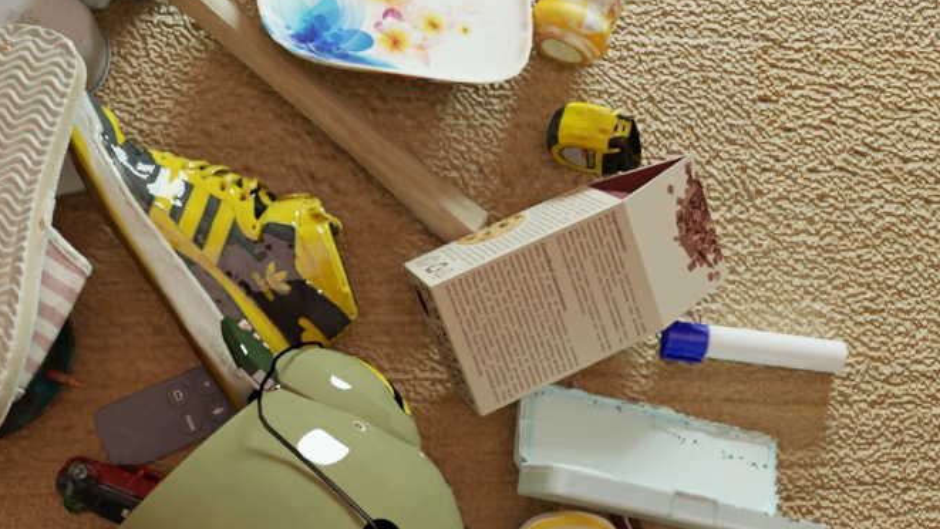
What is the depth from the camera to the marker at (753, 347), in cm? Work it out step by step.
Edge pixels: (660, 339), (847, 359)
Actual size parallel to the image plane ≈ 13.5 cm
Size in pixels = √((847 − 660)² + (359 − 339)²) = 188 px
Focal length ≈ 1300 px
Distance = focal length × actual size / size in pixels = 1300 × 13.5 / 188 = 93.4 cm
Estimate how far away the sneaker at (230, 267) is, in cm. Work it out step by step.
Edge pixels: (95, 97), (265, 345)
Actual size parallel to the image plane ≈ 19.3 cm
Size in pixels = √((265 − 95)² + (345 − 97)²) = 301 px
Distance = focal length × actual size / size in pixels = 1300 × 19.3 / 301 = 83.4 cm
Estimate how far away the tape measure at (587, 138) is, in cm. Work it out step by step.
Edge pixels: (546, 138), (640, 138)
Actual size parallel to the image plane ≈ 6.6 cm
Size in pixels = 640 − 546 = 94 px
Distance = focal length × actual size / size in pixels = 1300 × 6.6 / 94 = 91.3 cm
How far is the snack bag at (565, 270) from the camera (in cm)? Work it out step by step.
Edge pixels: (438, 342), (713, 219)
Actual size parallel to the image plane ≈ 20.2 cm
Size in pixels = √((713 − 438)² + (342 − 219)²) = 301 px
Distance = focal length × actual size / size in pixels = 1300 × 20.2 / 301 = 87.2 cm
